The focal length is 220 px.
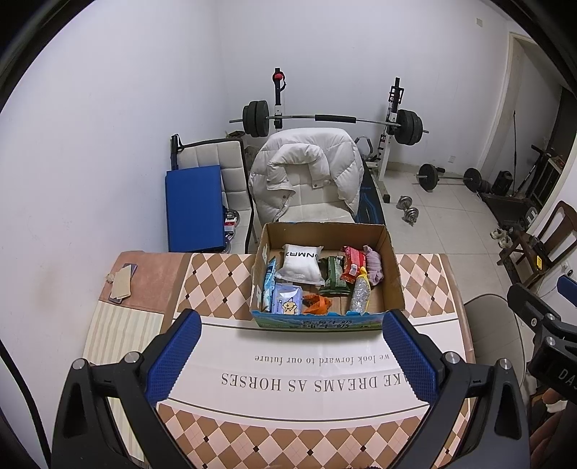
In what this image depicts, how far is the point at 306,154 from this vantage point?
3.225 ft

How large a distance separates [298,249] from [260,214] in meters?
0.677

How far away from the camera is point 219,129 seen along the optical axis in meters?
1.569

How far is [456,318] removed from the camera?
47.7cm

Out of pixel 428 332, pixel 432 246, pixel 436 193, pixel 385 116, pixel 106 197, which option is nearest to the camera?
pixel 428 332

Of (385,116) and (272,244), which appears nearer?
(272,244)

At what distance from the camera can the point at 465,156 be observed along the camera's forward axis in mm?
1871

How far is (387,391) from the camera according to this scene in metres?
0.390

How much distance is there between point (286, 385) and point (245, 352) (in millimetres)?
123

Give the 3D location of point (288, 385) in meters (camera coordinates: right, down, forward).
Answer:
(-0.003, 0.313, 0.420)

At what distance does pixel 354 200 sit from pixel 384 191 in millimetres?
947

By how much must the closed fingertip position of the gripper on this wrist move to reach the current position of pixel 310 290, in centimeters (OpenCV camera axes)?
(5.3, 8.4, 43.2)

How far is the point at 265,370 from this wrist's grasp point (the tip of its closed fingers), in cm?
40.6

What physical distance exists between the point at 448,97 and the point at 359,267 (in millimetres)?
2223

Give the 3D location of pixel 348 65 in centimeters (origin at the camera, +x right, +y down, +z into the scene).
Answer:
(50.0, -152.7, 137.4)

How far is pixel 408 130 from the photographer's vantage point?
4.585 feet

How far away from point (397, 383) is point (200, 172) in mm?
1130

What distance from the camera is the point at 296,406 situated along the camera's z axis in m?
0.389

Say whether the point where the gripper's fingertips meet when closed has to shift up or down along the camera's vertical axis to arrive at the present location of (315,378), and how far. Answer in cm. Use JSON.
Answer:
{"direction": "down", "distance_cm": 26.3}

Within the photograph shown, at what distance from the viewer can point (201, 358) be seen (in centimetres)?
45.8

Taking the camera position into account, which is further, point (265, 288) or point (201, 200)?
point (201, 200)

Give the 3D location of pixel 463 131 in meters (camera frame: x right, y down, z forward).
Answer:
(1.909, -1.249, 1.628)

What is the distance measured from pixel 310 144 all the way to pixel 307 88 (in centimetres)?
107.7

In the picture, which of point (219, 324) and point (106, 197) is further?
point (106, 197)

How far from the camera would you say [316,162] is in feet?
3.345

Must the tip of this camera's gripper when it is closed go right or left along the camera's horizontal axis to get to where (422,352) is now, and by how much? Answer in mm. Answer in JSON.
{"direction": "right", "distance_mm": 52}

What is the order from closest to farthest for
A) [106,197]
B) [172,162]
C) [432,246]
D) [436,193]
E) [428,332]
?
[428,332], [106,197], [172,162], [432,246], [436,193]
